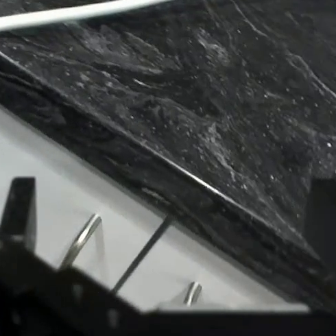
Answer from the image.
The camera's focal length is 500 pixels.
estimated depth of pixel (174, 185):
31 cm
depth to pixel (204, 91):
37 cm
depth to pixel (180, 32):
41 cm
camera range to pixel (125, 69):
35 cm
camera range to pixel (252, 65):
42 cm
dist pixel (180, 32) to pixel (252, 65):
6 cm
